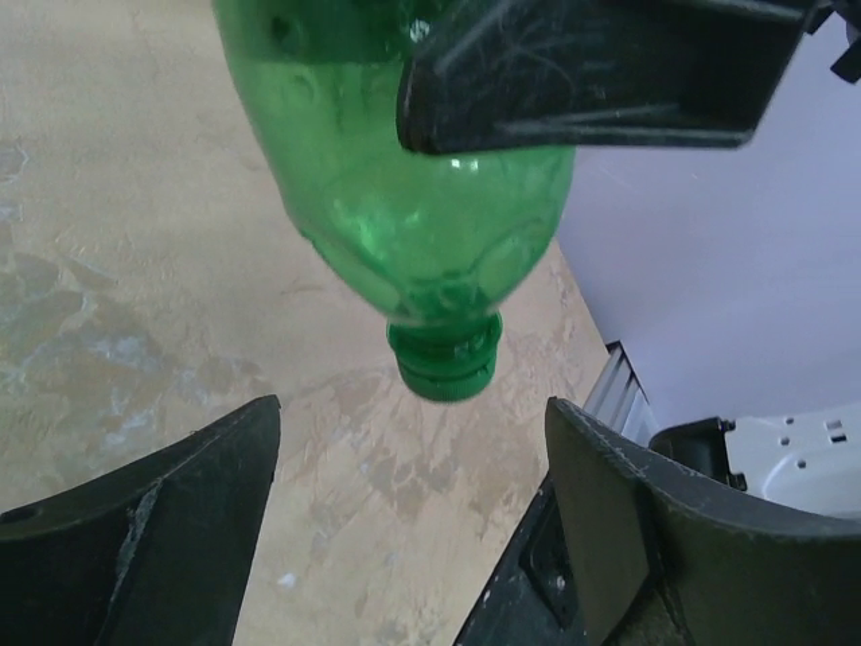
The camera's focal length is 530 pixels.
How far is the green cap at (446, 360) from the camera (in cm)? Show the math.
True span ≈ 2.6 cm
Edge pixels: (399, 366), (495, 355)
Span in pixels = sqrt((495 - 399)^2 + (366 - 355)^2) = 97 px
Depth = focal length * true span / span in pixels = 530 * 2.6 / 97 = 14.2 cm
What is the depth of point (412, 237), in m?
0.10
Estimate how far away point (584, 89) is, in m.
0.09
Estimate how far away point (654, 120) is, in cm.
9.9
